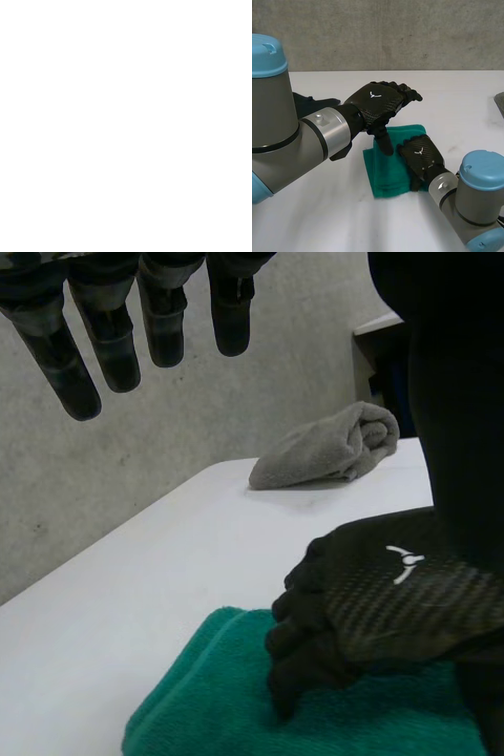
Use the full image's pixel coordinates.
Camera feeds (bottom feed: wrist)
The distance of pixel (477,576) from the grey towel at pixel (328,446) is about 42.3 centimetres.
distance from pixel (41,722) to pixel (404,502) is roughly 44.6 centimetres
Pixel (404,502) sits 50.9 centimetres from the camera.
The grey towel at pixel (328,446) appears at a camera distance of 58.7 centimetres.
